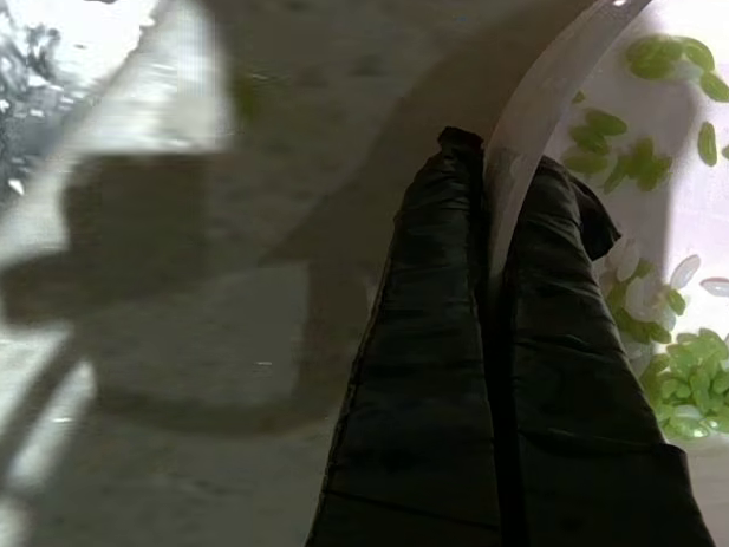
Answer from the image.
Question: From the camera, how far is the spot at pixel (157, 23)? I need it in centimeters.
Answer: 14.3

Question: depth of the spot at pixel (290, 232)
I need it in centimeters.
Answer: 15.9

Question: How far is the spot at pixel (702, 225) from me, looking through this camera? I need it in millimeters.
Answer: 162

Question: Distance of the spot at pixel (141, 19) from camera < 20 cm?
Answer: yes

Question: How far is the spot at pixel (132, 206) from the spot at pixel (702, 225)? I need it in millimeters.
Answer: 118

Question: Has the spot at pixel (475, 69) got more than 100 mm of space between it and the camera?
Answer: yes

